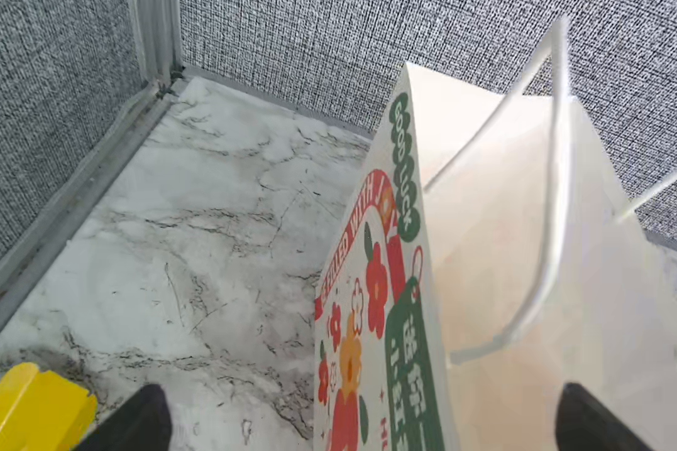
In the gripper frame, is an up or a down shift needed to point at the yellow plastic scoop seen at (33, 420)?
down

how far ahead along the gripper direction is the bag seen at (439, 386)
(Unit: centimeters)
around 2.9 centimeters

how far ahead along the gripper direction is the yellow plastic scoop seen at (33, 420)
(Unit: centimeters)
around 12.9 centimeters

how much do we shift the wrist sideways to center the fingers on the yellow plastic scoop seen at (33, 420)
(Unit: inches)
8.9 inches left

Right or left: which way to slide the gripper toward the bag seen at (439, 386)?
right

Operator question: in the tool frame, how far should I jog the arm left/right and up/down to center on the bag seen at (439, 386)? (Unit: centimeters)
2.7 centimeters right; 3.1 centimeters down

